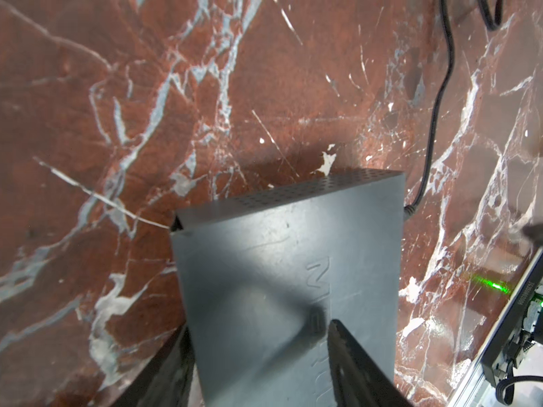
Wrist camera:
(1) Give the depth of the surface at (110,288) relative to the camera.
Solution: 78 mm
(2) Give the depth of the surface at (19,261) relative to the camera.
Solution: 65 mm
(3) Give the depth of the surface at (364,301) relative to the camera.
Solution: 106 mm
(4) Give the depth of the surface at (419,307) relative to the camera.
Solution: 189 mm
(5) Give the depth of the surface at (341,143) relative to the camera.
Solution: 118 mm
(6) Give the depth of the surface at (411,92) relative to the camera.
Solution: 137 mm
